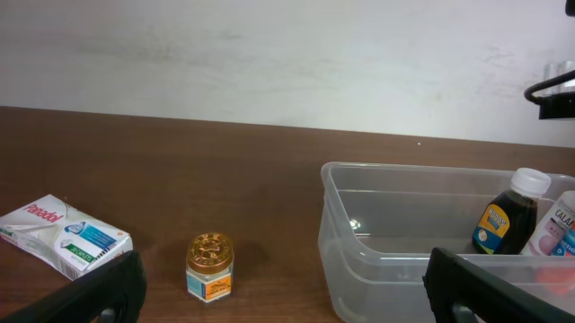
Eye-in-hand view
For the fingertips to be even with the container @ (402, 210), the arm must advance 21.7 cm.
Centering the tool tip on the box @ (47, 228) calls for a sideways translation of 22.3 cm to the left.
The horizontal offset in the image from the tool tip to the small gold-lidded jar is 6.6 cm to the left.
The remaining forward travel before the fingers are even with the box @ (47, 228) is 14.1 cm.
The container @ (402, 210) lies to the gripper's right.
